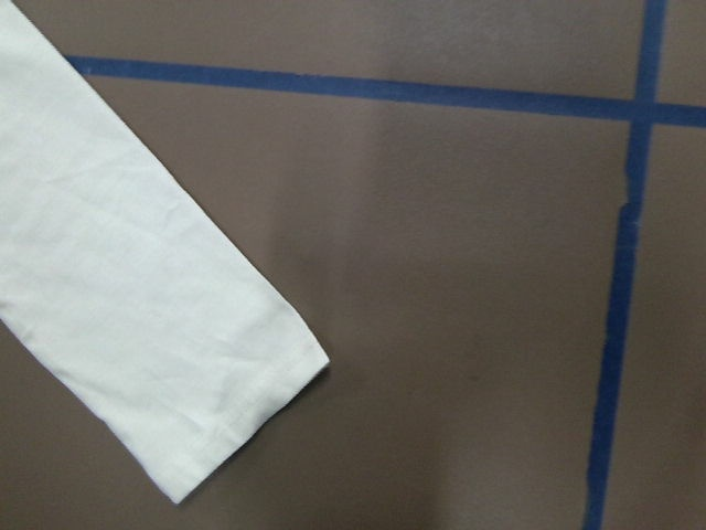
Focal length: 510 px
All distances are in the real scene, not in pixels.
I'd like to know the distance between pixel (x=119, y=392) and pixel (x=670, y=375). -> about 11.1 inches
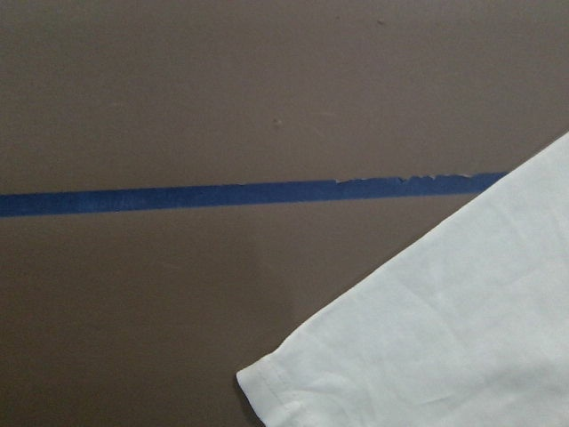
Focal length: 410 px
I'd like to know the distance between pixel (x=374, y=372) and pixel (x=226, y=206). -> about 4.2 inches
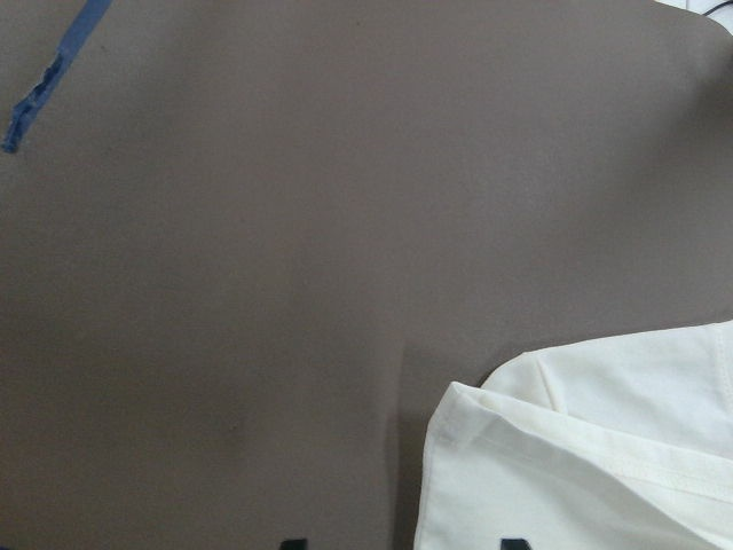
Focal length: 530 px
I'd like to know the distance between pixel (x=541, y=17) and pixel (x=712, y=222). -> about 6.2 inches
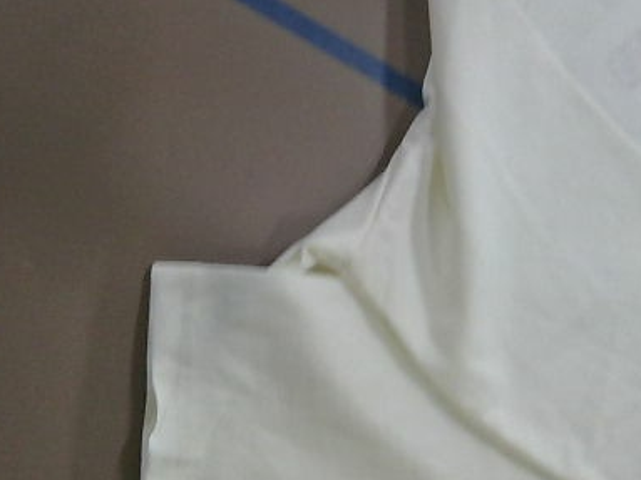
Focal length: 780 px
I'd like to know the distance between pixel (x=523, y=66) and pixel (x=409, y=390). -> about 6.2 inches
